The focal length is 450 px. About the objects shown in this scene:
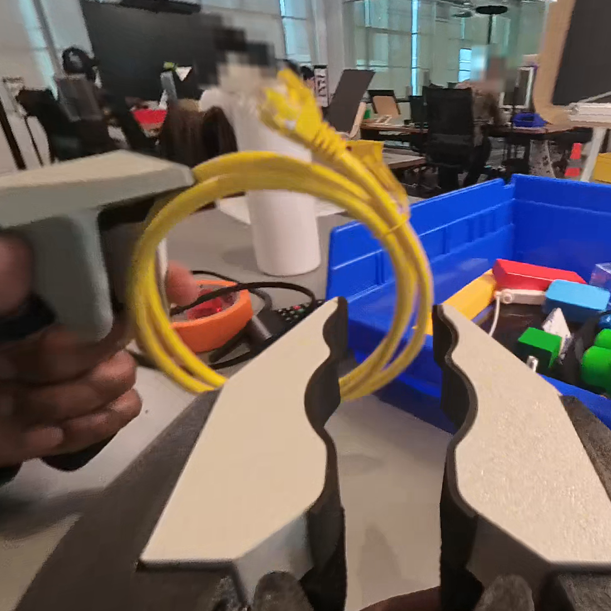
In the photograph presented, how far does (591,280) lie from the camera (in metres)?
0.383

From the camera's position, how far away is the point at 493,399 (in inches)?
3.38

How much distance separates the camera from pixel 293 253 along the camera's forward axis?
0.508 m

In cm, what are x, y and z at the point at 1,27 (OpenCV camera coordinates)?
(-311.0, -293.3, 591.8)

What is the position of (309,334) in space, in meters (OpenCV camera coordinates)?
(0.003, 0.008, 0.116)

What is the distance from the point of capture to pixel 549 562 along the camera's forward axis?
0.179ft

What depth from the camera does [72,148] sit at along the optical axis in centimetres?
414.9

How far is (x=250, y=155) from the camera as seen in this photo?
15.4 cm

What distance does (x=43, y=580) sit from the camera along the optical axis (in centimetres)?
6.6

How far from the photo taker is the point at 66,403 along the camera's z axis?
213 mm

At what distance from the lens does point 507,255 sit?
474 millimetres

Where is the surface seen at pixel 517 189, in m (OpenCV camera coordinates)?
(0.230, -0.123, 0.455)
